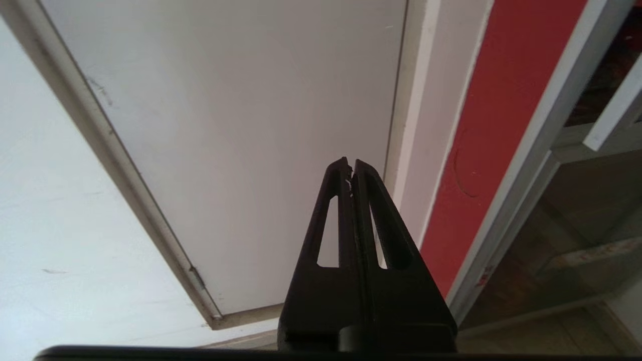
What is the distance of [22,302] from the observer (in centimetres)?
81.9

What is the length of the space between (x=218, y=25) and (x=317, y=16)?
0.151 m

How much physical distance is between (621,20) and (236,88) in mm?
515

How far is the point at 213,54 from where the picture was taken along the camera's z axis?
0.513 meters

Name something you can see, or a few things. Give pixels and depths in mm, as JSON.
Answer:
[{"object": "red strip", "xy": [491, 126], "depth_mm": 539}]

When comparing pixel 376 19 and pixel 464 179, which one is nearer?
pixel 376 19

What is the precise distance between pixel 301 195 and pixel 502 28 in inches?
19.49

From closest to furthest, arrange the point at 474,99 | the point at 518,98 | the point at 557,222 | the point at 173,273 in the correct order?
the point at 518,98, the point at 474,99, the point at 557,222, the point at 173,273

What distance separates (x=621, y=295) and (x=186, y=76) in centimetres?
149.8

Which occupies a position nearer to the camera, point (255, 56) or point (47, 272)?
point (255, 56)

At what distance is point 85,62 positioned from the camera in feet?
1.595

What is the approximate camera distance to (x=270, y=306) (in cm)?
113.4

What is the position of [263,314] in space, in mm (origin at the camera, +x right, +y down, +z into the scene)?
(-208, 443, 1119)

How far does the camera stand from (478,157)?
58.5 cm

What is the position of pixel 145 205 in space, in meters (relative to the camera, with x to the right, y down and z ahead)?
(-0.389, 0.044, 0.706)

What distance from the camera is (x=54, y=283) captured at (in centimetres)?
79.2

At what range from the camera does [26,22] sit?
0.440 meters

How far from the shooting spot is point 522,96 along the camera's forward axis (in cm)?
46.2
